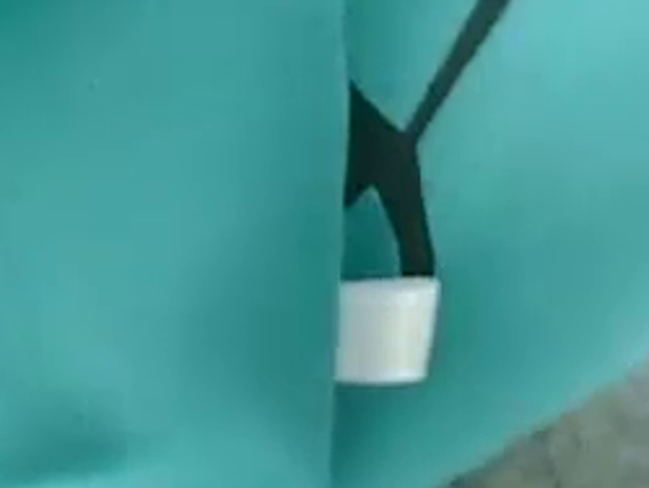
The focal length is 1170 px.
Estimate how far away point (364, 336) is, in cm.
14.9
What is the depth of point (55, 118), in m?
0.13
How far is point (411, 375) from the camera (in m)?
0.15
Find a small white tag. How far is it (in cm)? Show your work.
Location: (388, 317)
Opposite edges: (341, 328), (434, 334)
Size in the image = √((434 − 341)² + (334 − 328)²) = 93 px
True size ≈ 1.2 cm
Depth = focal length × true size / size in the image = 1170 × 1.2 / 93 = 15.1 cm
